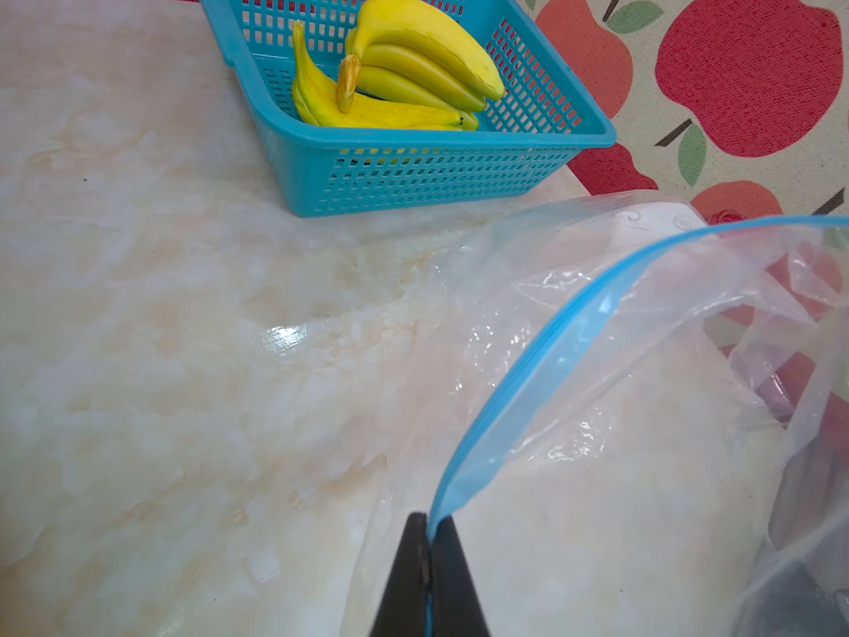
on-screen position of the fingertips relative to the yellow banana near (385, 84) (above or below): below
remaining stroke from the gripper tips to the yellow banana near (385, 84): 37.7 cm
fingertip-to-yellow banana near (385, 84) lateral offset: left: 4.4 cm
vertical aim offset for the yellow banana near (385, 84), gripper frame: up: 10.7 cm
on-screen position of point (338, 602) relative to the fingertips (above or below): below
